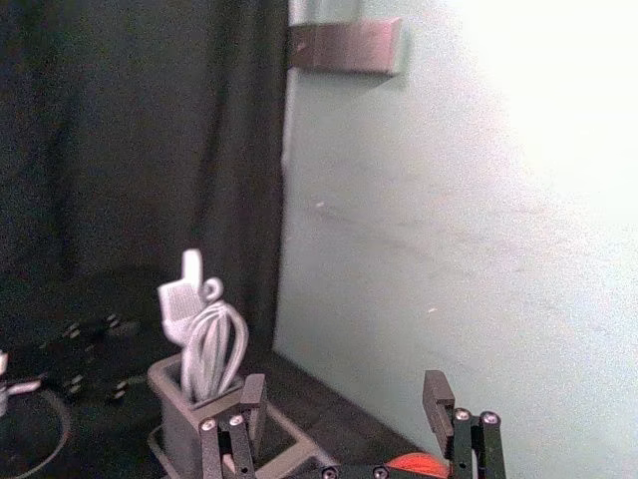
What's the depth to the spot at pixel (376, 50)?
The camera sees the spot at pixel (376, 50) at a depth of 73.0 cm.

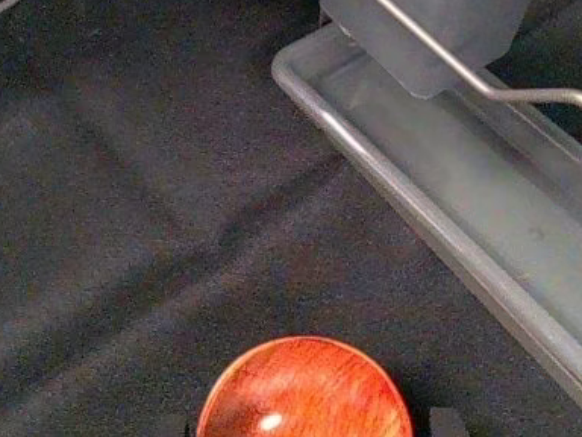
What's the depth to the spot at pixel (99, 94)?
The camera sees the spot at pixel (99, 94) at a depth of 26.9 cm.

